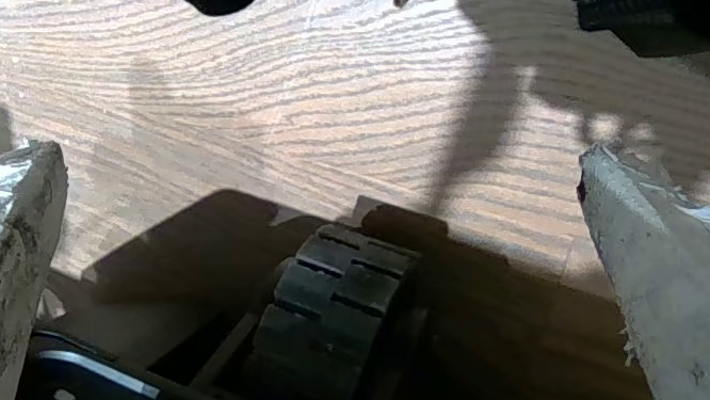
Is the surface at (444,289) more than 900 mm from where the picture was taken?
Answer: no
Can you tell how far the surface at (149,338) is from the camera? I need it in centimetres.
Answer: 38.7 cm
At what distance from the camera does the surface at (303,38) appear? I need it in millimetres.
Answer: 374 mm
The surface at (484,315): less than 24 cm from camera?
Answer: no
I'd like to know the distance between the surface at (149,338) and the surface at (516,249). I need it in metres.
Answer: 0.213 m
